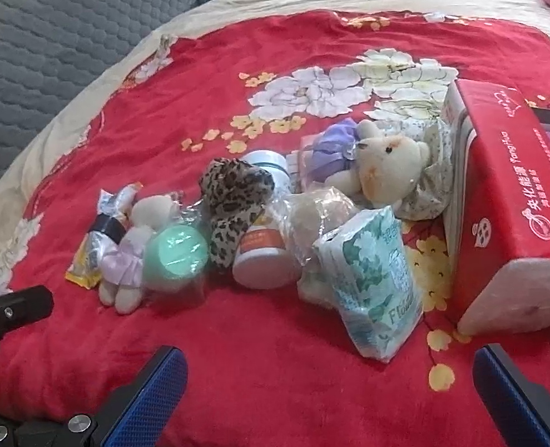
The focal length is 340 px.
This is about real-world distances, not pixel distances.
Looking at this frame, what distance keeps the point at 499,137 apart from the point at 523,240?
0.275ft

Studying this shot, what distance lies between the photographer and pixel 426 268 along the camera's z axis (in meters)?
0.23

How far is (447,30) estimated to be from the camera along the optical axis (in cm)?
49.5

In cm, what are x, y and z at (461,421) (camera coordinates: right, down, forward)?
(10.0, 11.0, 14.6)

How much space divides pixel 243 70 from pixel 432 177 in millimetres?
401

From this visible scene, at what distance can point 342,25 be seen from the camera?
0.55 m

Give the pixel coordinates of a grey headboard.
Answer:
[5, 52]

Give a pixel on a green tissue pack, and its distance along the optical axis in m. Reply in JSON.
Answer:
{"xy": [375, 280], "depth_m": 0.167}

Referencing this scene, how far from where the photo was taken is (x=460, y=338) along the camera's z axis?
18.5 centimetres

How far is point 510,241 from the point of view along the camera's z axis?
5.39 inches

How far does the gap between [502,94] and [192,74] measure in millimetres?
496

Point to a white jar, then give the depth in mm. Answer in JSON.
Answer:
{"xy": [258, 251], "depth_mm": 224}

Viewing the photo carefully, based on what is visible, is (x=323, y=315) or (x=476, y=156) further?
(x=323, y=315)

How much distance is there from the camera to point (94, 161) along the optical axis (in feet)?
1.41

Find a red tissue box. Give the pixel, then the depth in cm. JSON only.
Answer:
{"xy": [514, 207], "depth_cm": 14.7}

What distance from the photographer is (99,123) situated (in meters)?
0.54

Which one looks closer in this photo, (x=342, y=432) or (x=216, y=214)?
(x=342, y=432)

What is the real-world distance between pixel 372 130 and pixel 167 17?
1133 millimetres

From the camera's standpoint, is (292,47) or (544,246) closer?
(544,246)

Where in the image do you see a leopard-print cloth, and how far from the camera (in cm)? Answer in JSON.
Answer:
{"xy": [232, 197], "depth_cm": 24.1}

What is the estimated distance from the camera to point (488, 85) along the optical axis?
0.22 meters

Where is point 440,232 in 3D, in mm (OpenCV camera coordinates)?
(127, 6, 242)
